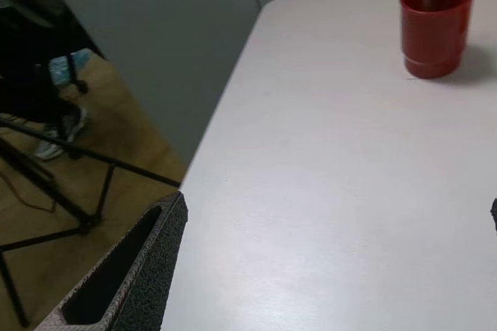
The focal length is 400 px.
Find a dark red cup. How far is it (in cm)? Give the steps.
Location: (434, 19)
Edge pixels: (401, 39), (466, 39)
Apparent span = 466 - 401 = 65 px
Real span: about 7.2 cm
Depth = focal length * real span / apparent span = 400 * 7.2 / 65 = 44.3 cm
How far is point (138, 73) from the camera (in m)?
0.925
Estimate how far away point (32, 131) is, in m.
1.213
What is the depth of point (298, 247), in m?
0.397
